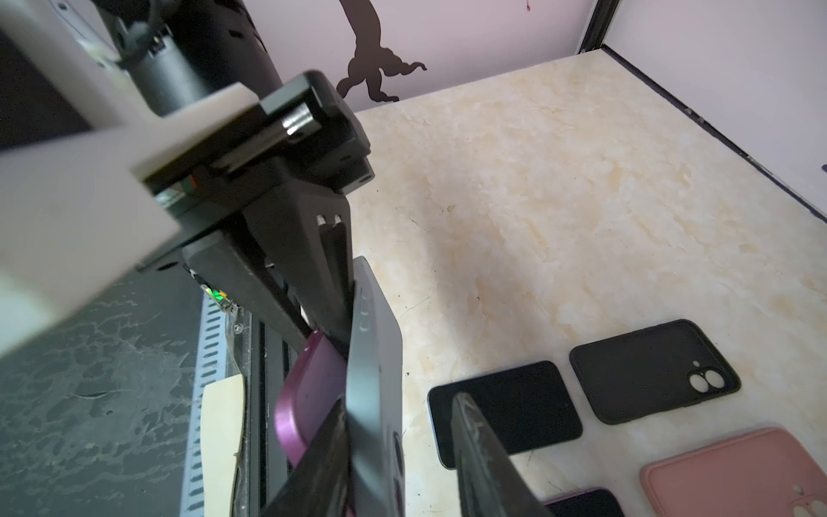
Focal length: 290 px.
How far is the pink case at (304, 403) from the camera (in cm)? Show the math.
Physical span ≈ 3.9 cm
Opposite edges: (281, 445), (335, 349)
Span in pixels = √((335 - 281)² + (445 - 349)²) = 110 px
Distance = focal length × physical span / span in pixels = 290 × 3.9 / 110 = 10.3 cm
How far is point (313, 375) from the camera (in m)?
0.102
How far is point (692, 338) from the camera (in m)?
0.324
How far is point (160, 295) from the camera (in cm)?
41.2
